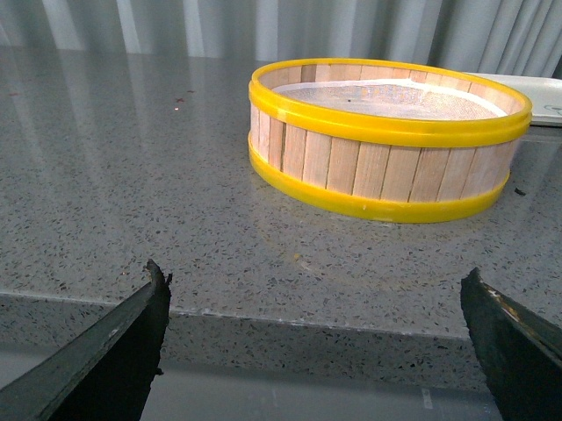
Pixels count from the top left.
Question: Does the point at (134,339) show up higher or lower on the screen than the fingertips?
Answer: lower

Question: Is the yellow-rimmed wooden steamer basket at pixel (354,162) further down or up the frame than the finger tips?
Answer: up

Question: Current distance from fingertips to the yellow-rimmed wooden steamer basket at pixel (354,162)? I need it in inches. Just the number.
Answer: 5.2

